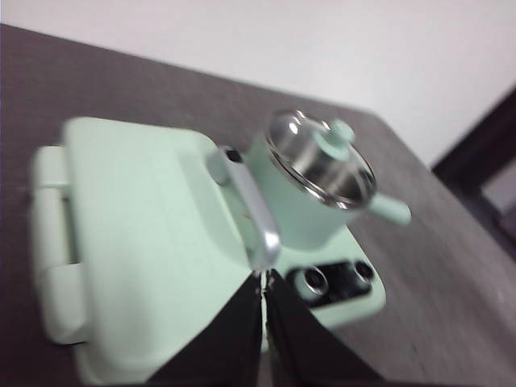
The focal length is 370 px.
[request] How long is it, the lid at (314, 152)?
[reply] That's around 14.8 cm.
[request] What is the distance between the camera and the lid at (314, 152)?
[reply] Estimated at 41.1 cm.
